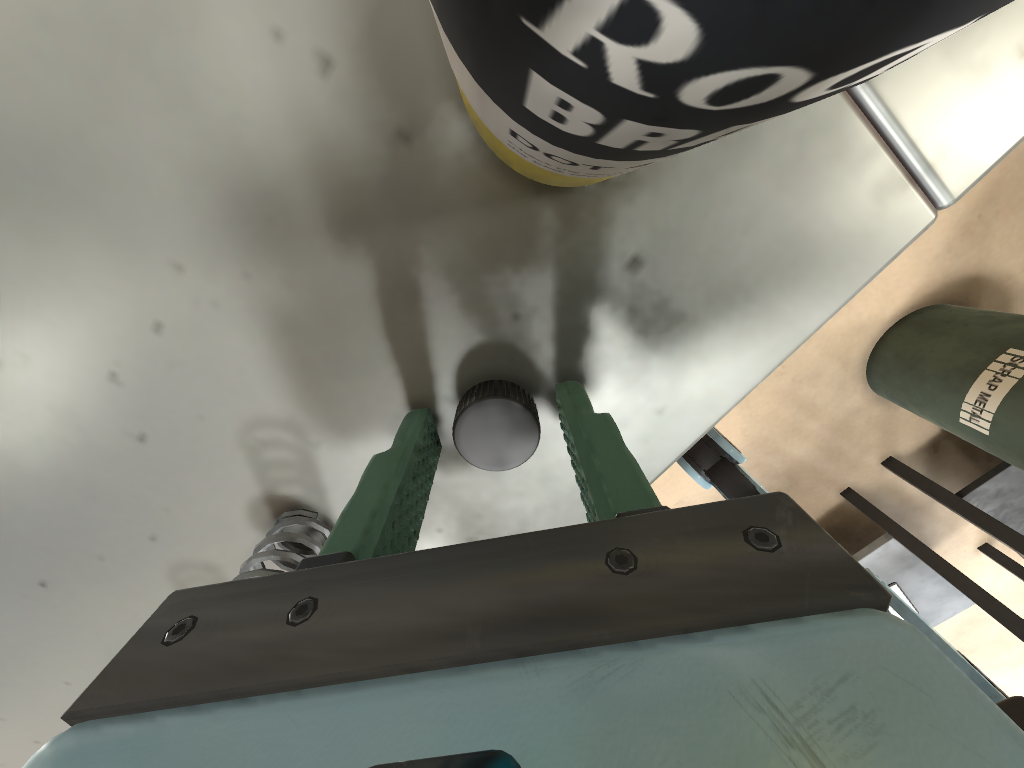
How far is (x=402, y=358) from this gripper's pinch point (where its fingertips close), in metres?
0.044

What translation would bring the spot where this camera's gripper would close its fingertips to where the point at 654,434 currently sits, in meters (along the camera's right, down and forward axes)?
(0.069, 0.009, 0.008)

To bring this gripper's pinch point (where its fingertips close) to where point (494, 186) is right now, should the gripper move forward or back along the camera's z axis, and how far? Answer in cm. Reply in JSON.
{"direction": "back", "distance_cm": 3.3}

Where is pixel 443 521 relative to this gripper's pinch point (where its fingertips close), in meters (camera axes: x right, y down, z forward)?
(-0.027, 0.053, 0.024)

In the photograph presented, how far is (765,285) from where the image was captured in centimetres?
13.5

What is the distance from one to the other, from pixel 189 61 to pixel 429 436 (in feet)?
0.433

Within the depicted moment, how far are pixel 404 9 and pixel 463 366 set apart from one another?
106 mm

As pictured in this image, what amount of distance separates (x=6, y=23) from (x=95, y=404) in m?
0.120

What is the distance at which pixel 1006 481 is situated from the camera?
103.9 cm

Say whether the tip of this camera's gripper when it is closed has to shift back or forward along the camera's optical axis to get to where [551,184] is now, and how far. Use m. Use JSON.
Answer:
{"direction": "back", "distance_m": 0.040}

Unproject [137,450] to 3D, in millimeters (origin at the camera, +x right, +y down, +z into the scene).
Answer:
(-159, 28, 155)

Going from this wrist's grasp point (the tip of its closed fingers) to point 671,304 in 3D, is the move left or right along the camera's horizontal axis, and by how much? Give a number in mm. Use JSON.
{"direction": "right", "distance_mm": 66}

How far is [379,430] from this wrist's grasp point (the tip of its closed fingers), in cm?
5.0

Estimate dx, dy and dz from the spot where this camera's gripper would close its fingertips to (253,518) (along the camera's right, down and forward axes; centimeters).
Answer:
(-11.5, 5.0, 2.0)

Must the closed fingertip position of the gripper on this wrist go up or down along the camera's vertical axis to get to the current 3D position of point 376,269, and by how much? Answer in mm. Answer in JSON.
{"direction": "up", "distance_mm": 54}

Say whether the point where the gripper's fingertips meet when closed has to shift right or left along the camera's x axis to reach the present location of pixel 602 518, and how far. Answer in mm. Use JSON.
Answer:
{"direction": "right", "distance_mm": 26}

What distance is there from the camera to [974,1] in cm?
2.4

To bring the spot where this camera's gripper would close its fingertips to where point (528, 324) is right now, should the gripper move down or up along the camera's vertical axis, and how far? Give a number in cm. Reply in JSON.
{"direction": "up", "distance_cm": 3.6}

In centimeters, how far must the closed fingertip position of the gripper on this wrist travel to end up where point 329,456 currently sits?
7.6

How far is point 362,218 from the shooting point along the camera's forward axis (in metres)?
0.122
